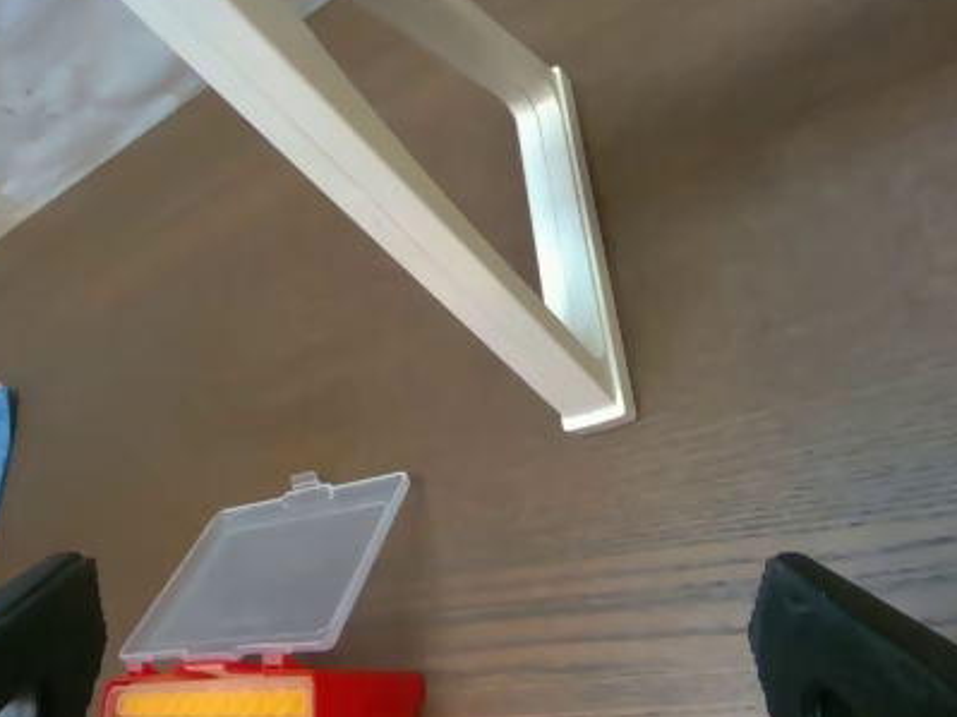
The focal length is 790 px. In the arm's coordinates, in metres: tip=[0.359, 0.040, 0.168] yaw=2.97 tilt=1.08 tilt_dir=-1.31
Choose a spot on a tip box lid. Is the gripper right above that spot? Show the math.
Tip box lid: at (272, 571)
Where the gripper would land: (809, 644)
Error right in the picture ≈ -0.201 m
Error up in the picture ≈ 0.029 m
Picture right, in the arm's axes = (cos(yaw), sin(yaw)) = (cos(2.97), sin(2.97)) = (-0.985, 0.171)
Picture up, in the arm's axes = (-sin(yaw), cos(yaw)) = (-0.171, -0.985)
Move = error right * picture right + error up * picture up = -0.201 * (-0.985, 0.171) + 0.029 * (-0.171, -0.985) = (0.193, -0.063) m
Goal = tip + move = (0.359, 0.040) + (0.193, -0.063) = (0.552, -0.023) m
Distance to move = sqrt(0.193^2 + (-0.063)^2) = 0.203 m
Lined up (within 0.02 m)? 0.203 >= 0.02, so no
